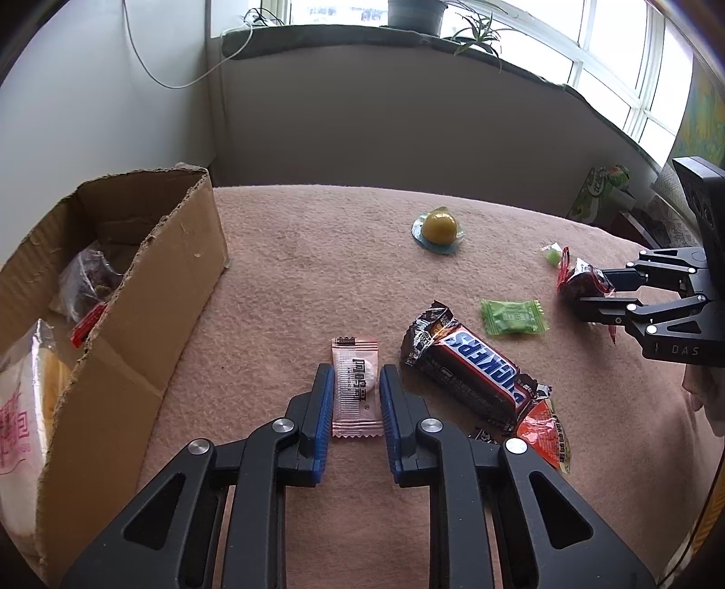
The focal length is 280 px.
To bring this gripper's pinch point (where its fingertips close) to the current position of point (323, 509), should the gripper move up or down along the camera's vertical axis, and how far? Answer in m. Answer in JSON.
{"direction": "down", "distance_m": 0.048}

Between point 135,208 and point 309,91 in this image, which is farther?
point 309,91

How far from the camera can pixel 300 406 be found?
0.300 ft

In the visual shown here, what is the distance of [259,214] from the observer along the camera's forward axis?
0.198 m

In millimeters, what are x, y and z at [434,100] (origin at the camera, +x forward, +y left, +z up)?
(493, -175, 453)

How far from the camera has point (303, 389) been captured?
0.397 feet

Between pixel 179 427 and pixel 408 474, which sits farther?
pixel 179 427

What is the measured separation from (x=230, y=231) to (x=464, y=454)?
0.645 feet

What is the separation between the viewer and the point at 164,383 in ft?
0.345

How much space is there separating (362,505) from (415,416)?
0.047m

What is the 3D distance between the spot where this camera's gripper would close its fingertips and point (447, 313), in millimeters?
58

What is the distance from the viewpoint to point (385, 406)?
0.314 feet

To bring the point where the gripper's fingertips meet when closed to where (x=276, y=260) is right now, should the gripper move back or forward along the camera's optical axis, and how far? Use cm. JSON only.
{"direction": "forward", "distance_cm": 3.9}

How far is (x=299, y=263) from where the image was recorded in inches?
6.64

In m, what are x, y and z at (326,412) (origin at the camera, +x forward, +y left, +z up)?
(0.088, 0.011, -0.037)

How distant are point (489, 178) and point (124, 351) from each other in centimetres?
81.8

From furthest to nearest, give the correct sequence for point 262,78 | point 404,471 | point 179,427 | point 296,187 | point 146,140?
1. point 262,78
2. point 146,140
3. point 296,187
4. point 179,427
5. point 404,471

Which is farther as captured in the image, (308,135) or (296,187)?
(308,135)

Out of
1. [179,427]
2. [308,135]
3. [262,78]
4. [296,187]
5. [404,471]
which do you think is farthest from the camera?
[308,135]

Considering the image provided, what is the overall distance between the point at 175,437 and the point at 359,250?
0.153 m

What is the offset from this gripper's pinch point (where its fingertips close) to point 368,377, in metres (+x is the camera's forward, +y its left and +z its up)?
(-0.007, -0.005, 0.000)

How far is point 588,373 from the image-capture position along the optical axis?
0.135 meters

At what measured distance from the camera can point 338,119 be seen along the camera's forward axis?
1.732ft

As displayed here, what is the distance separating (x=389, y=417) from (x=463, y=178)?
28.80 inches

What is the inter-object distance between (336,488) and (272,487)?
2.06 inches

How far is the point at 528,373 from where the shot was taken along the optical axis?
135 millimetres

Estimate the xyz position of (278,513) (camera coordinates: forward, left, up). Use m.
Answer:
(0.049, 0.018, -0.049)
